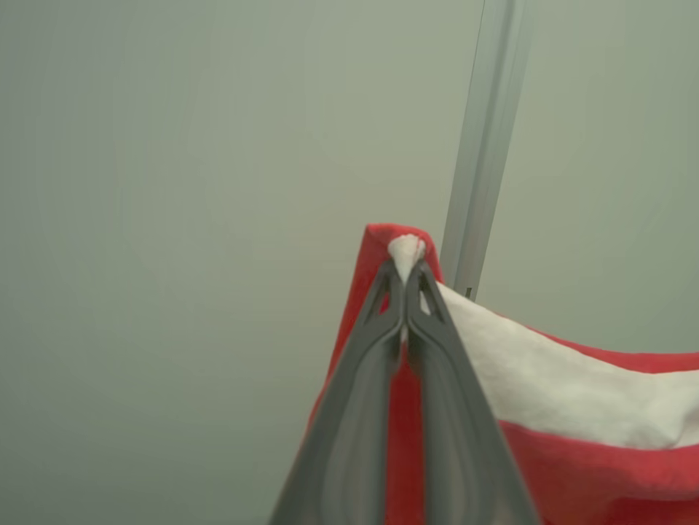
Depth of the point at column 200, row 30 from the viewer? Answer: Approx. 34.7 cm.
Depth of the point at column 159, row 370 from the viewer? Answer: Approx. 45.3 cm.
Depth of the point at column 426, row 162 from the viewer? Answer: Approx. 42.0 cm.
Depth of the point at column 598, row 135 from the viewer? Answer: Approx. 44.1 cm.
Depth of the point at column 612, row 294 from the viewer? Answer: Approx. 52.9 cm.
Depth of the point at column 178, row 257 from the viewer? Answer: Approx. 41.5 cm.
